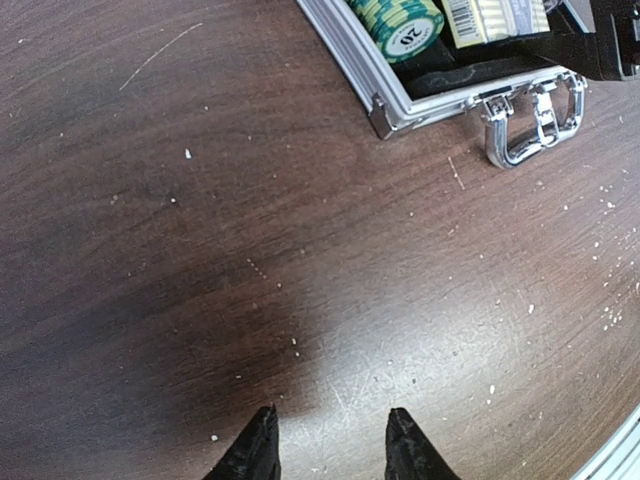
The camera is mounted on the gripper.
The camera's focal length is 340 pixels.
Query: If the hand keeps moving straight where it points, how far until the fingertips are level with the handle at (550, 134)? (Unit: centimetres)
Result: 11.6
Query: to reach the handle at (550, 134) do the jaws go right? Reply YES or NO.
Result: YES.
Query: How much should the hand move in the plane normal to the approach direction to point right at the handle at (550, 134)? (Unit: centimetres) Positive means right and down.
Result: (13.1, -8.2)
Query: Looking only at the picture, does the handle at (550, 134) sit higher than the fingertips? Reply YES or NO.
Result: YES.
